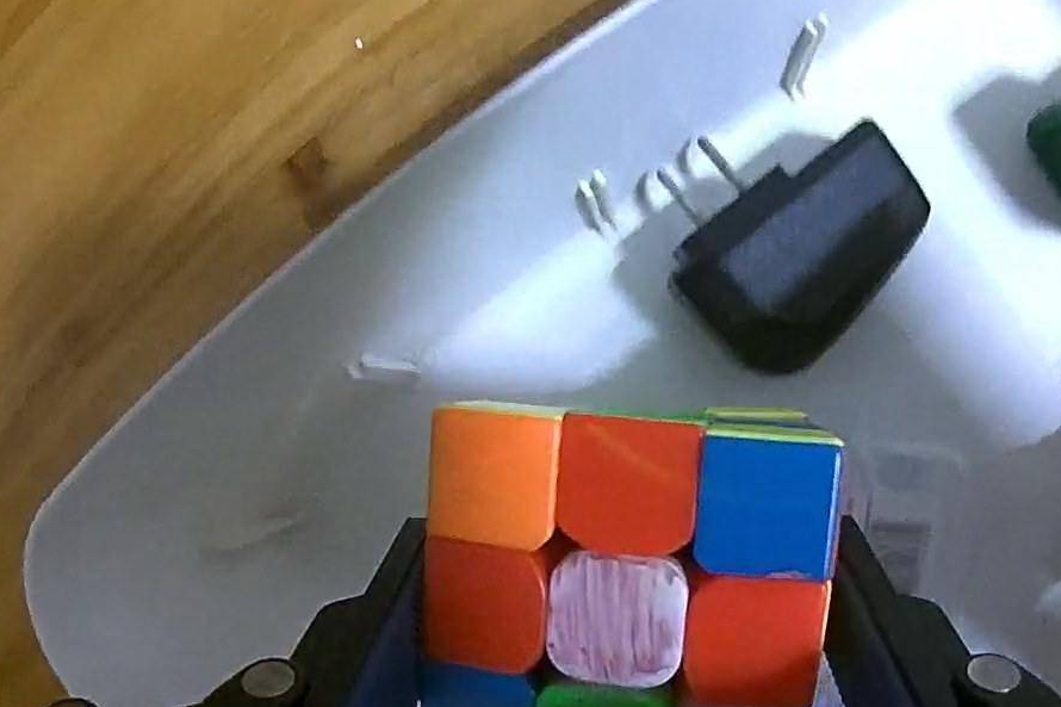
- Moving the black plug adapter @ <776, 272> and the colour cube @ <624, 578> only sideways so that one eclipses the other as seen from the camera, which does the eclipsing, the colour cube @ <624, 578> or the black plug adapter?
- The colour cube
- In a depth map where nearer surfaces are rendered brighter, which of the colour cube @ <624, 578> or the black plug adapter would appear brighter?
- The colour cube
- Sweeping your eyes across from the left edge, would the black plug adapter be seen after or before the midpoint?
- After
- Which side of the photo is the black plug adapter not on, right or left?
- Left
